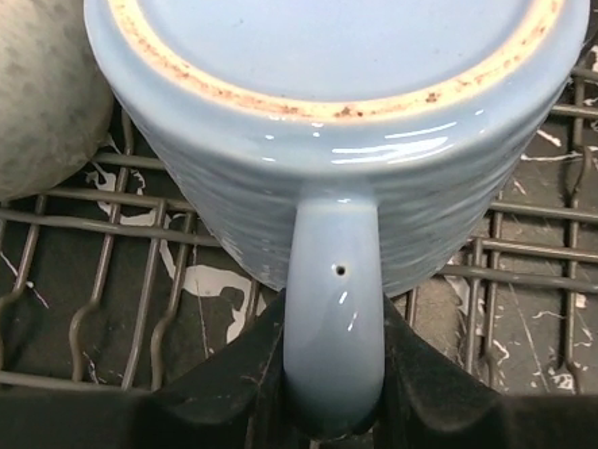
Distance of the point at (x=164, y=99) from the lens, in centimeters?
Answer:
9.8cm
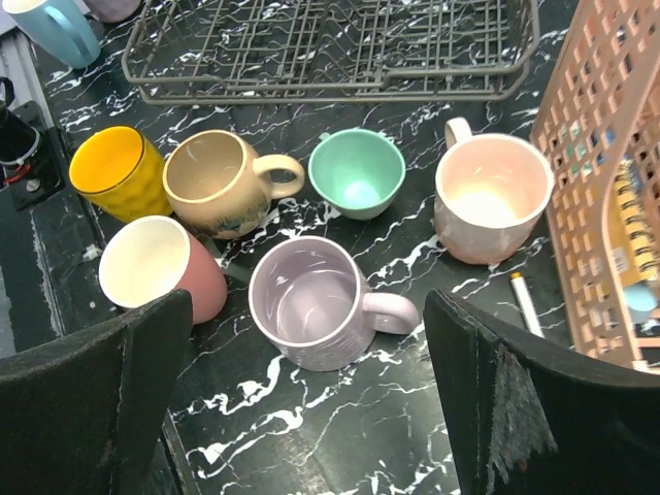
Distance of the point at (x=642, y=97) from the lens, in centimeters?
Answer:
22.9cm
